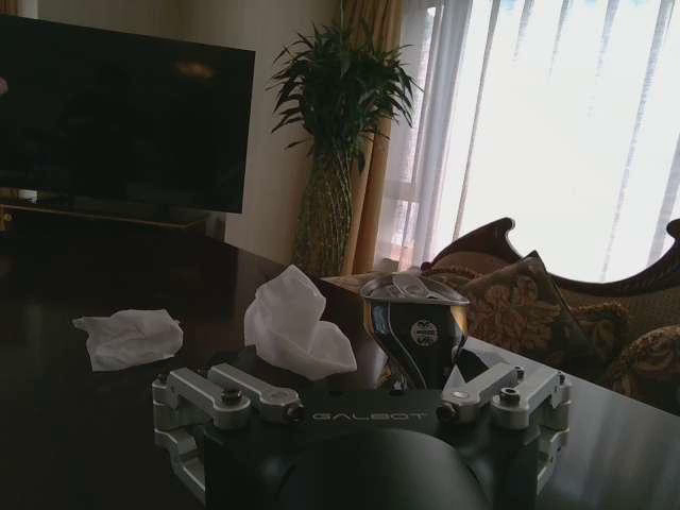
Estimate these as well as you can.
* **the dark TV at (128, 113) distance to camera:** 2.29 metres
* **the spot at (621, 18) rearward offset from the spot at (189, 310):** 1.43 metres
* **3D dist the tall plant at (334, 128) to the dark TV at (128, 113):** 1.18 metres
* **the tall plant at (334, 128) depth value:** 2.08 metres
